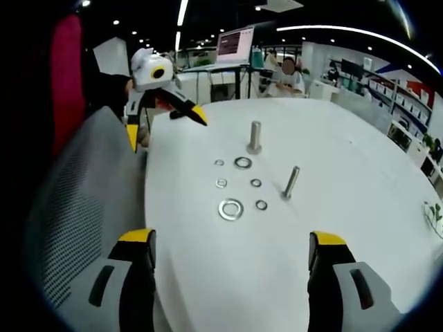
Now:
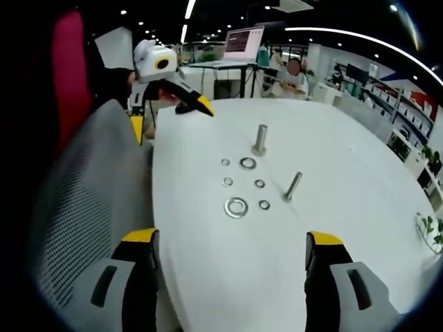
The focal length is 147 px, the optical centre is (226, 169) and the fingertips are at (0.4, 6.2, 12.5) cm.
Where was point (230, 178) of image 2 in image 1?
[224, 178]
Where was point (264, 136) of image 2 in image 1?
[259, 133]
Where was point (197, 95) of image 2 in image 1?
[192, 104]
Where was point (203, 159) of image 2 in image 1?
[197, 161]
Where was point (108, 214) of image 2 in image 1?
[104, 216]
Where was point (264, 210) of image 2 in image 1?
[261, 210]
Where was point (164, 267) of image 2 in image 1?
[162, 268]
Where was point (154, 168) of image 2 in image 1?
[147, 174]
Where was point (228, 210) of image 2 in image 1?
[223, 212]
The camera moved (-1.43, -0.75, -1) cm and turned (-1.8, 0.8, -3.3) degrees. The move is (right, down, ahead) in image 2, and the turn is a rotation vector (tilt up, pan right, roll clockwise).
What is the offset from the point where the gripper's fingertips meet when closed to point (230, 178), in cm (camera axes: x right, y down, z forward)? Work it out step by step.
Same point in image 1: (224, 178)
Lens distortion: small
Corrected for the turn = (224, 178) rotated by (1.8, -0.8, 3.3) degrees = (222, 173)
Shift in x = 222 - 230 = -8 px, too small to triangulate
Depth ~ 26.8 cm
Right of the camera = (x - centre x) * depth / focal length = (230 - 226) * 26.8 / 147 = 0.7 cm
Down from the camera = (y - centre y) * depth / focal length = (178 - 169) * 26.8 / 147 = 1.6 cm
Offset = (right, down, depth) - fingertips = (0.7, 1.6, 26.8) - (0.4, 6.2, 12.5) = (0.3, -4.6, 14.3) cm
Would the fingertips close on that exact spot? no
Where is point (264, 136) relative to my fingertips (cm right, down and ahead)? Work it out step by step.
Same point in image 1: (259, 133)
Lens distortion: small
Corrected for the turn = (259, 133) rotated by (1.8, -0.8, 3.3) degrees = (259, 130)
Shift in y = 130 - 136 = -6 px, too small to triangulate
Depth ~ 29.3 cm
Right of the camera ~ 8.0 cm
Down from the camera ~ -6.8 cm
Offset = (right, down, depth) - fingertips = (8.0, -6.8, 29.3) - (0.4, 6.2, 12.5) = (7.6, -13.0, 16.8) cm
Would the fingertips close on that exact spot? no
